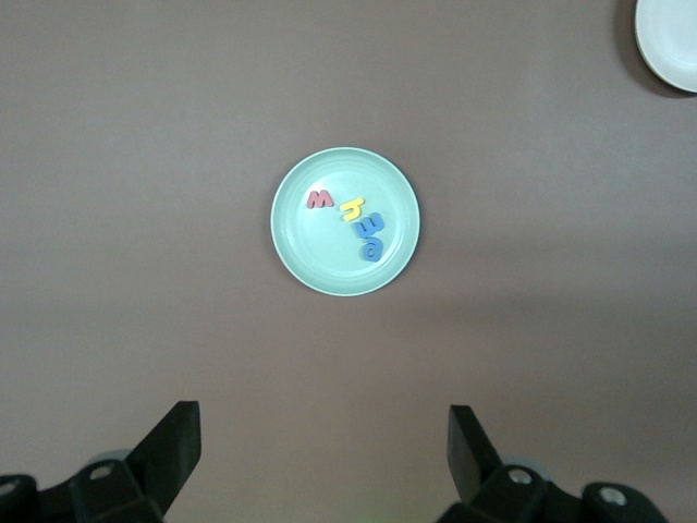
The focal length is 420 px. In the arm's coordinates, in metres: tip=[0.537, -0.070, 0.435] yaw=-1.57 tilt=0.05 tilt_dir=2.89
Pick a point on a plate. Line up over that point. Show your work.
Plate: at (344, 209)
Where the gripper would land: (348, 269)
Error right in the picture ≈ -0.004 m
Error up in the picture ≈ 0.083 m
Picture right, in the arm's axes = (cos(yaw), sin(yaw)) = (cos(-1.57), sin(-1.57)) = (0.001, -1.000)
Picture up, in the arm's axes = (-sin(yaw), cos(yaw)) = (1.000, 0.001)
Move = error right × picture right + error up × picture up = -0.004 × (0.001, -1.000) + 0.083 × (1.000, 0.001) = (0.083, 0.004) m
Goal = tip + move = (0.537, -0.070) + (0.083, 0.004) = (0.620, -0.066) m
Distance to move = √(0.083² + 0.004²) = 0.083 m
Lined up before moving (within 0.02 m)? 0.083 ≥ 0.02, so no
